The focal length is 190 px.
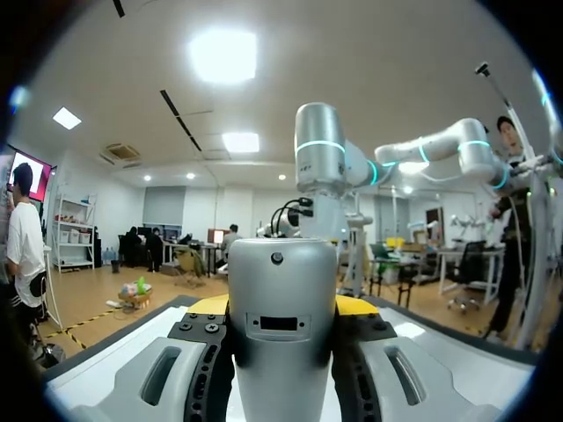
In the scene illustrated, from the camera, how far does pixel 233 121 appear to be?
95.12 inches

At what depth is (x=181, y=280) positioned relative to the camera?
336.1cm

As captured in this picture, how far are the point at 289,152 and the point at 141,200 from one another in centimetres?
473.1

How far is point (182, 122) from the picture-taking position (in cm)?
223.7

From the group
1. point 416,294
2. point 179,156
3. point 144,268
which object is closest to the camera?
point 416,294

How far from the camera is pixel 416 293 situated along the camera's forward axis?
246.9cm

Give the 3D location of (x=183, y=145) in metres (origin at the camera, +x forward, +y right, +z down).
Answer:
(2.910, -1.913, -1.343)

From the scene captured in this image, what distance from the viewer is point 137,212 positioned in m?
4.33

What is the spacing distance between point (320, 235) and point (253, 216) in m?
4.53

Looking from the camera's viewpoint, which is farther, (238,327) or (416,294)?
(416,294)

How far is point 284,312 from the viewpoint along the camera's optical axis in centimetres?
6.7

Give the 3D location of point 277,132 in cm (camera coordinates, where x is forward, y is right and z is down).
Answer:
(276.7, -13.8, -136.6)

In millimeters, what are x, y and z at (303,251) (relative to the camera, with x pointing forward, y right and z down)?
(72, 7, 13)

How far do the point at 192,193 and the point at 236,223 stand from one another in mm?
1532

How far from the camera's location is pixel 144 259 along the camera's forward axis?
12.478ft

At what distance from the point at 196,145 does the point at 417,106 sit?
3.62 metres

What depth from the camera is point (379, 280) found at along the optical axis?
225.9 centimetres

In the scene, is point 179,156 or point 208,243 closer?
point 179,156

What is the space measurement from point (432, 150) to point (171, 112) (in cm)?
283.4

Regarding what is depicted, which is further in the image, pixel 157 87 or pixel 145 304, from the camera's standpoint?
pixel 145 304

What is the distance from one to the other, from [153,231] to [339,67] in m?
5.47

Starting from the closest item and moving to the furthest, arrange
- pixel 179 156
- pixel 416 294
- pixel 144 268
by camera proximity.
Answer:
pixel 416 294 < pixel 179 156 < pixel 144 268

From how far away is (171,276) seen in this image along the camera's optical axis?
11.795 ft
